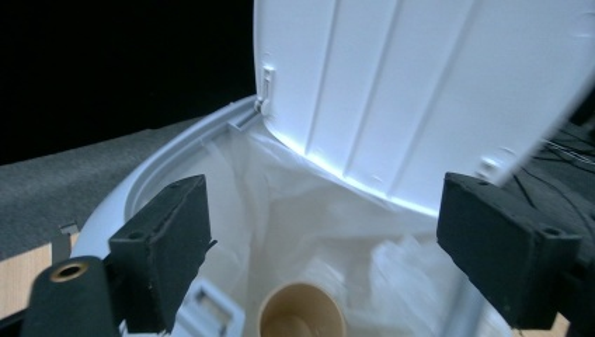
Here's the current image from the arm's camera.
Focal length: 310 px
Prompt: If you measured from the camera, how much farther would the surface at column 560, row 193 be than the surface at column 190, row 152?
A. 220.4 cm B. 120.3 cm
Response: B

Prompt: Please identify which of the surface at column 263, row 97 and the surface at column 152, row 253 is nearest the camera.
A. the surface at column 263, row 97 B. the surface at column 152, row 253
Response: B

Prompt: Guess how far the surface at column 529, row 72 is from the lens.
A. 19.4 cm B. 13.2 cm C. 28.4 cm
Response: B

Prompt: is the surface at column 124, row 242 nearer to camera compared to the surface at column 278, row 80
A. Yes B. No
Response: A

